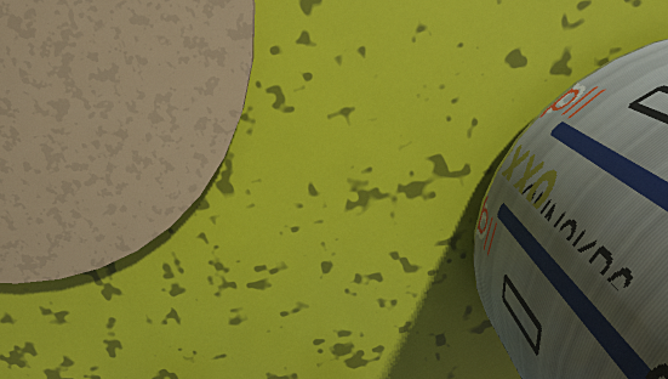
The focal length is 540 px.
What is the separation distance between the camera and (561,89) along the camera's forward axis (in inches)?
3.53

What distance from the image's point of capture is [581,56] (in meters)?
0.088

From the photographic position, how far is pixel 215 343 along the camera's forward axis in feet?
0.341

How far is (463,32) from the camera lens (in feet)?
0.280

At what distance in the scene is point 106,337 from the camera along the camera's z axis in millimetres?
102

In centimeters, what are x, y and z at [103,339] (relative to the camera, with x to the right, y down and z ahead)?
(-4.5, 3.0, 10.2)

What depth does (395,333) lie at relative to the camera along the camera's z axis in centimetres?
10.5

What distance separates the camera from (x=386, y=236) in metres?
0.097

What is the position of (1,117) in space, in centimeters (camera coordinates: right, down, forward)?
(-5.1, -1.1, 8.1)

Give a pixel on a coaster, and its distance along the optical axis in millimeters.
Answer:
[13, 92], 80 millimeters

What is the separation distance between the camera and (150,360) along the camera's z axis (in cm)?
10.4
